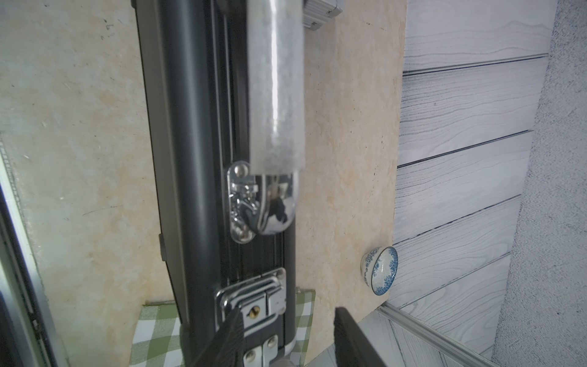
Find how much the chrome latch at (250,301) is above or below the end effector axis, per the wrist camera.
0.8 centimetres up relative to the gripper axis.
Would you say the chrome latch at (250,301) is left or right of the gripper?
The answer is left.
Let me know the depth of the chrome latch at (250,301).
9.1 centimetres from the camera.
